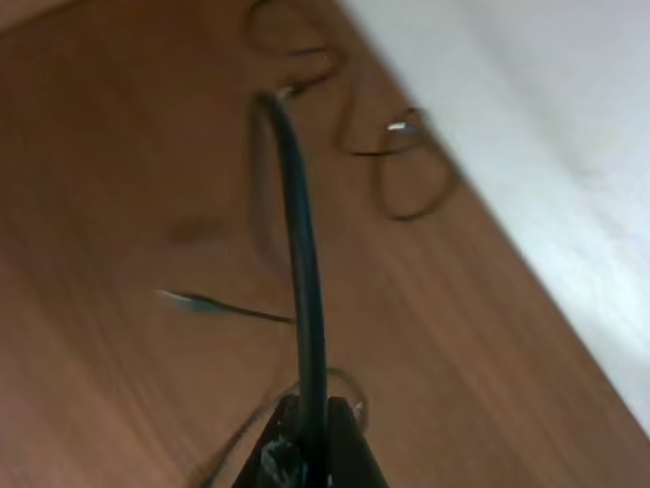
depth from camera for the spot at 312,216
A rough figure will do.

around 504 mm

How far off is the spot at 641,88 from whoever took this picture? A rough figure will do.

around 379 mm

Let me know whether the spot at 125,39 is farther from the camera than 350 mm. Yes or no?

yes

